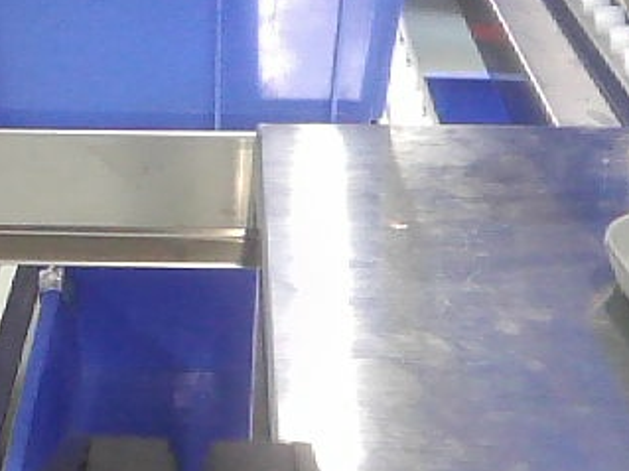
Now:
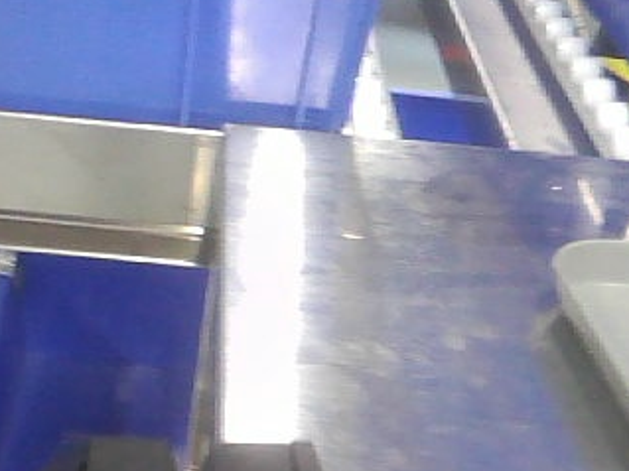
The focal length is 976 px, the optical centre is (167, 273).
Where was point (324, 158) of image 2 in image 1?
[362, 150]
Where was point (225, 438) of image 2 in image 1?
[275, 438]
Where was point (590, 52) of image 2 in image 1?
[628, 20]
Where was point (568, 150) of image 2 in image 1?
[613, 122]
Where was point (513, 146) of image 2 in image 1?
[555, 123]
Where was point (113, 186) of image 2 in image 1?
[153, 194]
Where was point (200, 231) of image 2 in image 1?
[241, 233]
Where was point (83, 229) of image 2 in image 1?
[127, 239]
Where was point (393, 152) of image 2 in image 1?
[431, 138]
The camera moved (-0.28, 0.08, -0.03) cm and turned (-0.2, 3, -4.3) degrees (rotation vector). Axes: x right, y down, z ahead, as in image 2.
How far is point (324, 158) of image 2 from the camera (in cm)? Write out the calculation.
In image 1: (362, 150)
Lens distortion: small
Without the rotation = (362, 150) rotated by (0.2, -3, 4.3) degrees = (318, 161)
Parallax in x = 318 - 324 = -6 px, too small to triangulate
Depth by eye ≈ 50.9 cm
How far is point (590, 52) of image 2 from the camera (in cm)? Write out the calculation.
In image 1: (628, 20)
Lens distortion: too large to triangulate
Depth by eye ≈ 72.6 cm
